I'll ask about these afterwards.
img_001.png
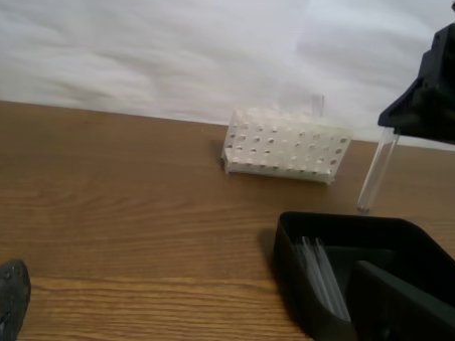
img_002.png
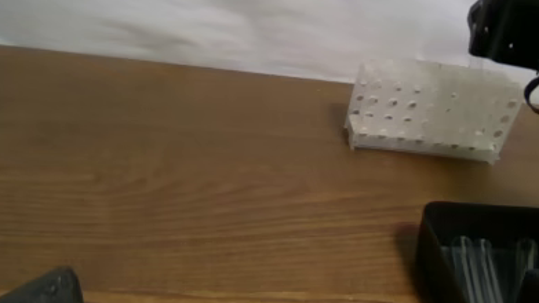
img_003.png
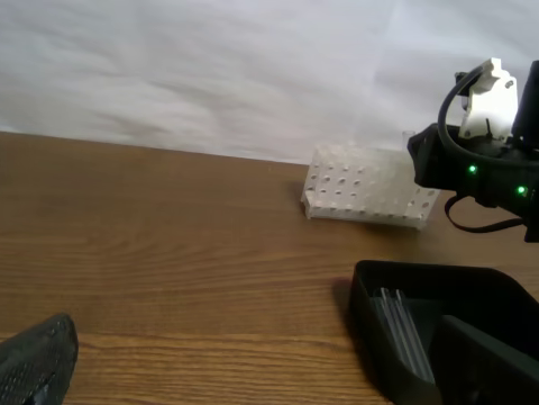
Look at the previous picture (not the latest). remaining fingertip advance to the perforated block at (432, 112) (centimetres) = 38.8
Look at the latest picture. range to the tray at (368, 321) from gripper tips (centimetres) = 25.7
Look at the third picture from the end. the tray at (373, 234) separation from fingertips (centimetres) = 37.0
